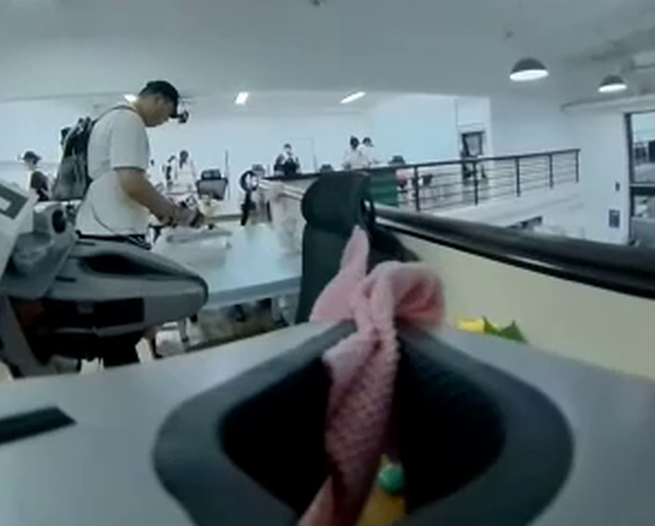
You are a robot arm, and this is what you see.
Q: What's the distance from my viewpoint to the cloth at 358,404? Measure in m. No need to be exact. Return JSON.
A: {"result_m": 0.1}
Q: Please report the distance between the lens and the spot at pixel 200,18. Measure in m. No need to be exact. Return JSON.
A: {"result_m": 2.9}
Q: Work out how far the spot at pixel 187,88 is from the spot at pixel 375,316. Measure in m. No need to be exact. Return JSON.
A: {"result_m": 4.1}
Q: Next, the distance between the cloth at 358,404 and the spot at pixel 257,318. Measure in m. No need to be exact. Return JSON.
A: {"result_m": 2.9}
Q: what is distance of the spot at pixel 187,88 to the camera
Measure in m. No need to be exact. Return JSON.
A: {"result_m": 3.3}
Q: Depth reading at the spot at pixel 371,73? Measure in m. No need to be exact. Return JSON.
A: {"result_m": 3.5}
